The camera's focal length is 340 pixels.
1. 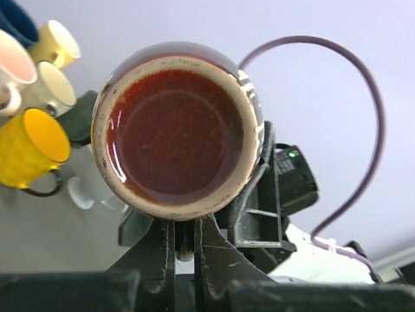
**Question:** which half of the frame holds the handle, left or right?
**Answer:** left

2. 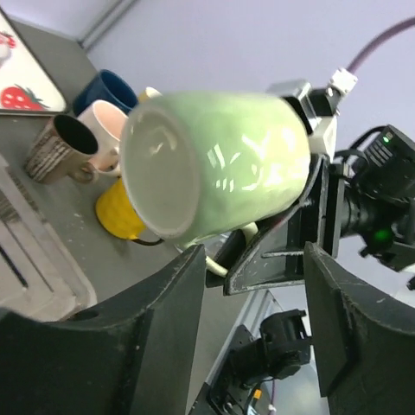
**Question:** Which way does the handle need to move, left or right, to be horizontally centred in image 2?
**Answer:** right

